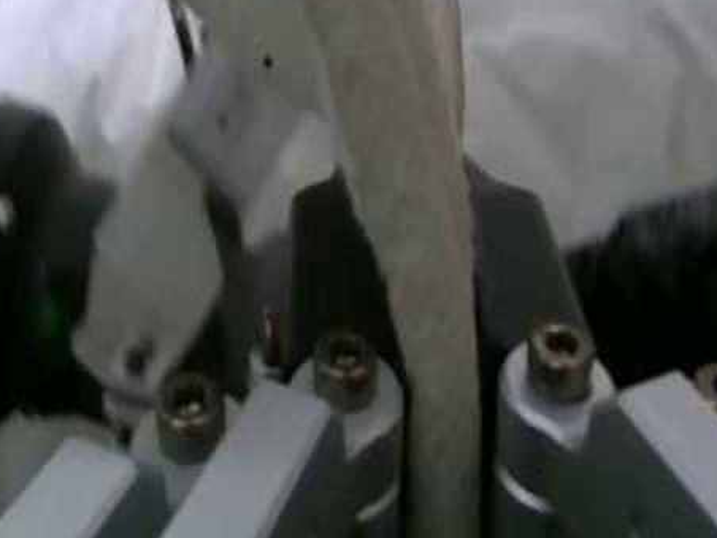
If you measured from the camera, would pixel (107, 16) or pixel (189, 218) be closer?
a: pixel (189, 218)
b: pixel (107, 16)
a
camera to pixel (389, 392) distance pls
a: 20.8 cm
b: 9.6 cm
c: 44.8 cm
b
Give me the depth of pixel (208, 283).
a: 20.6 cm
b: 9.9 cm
a
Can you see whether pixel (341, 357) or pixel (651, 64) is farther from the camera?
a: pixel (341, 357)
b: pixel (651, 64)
b
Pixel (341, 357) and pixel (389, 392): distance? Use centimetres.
0.7 cm
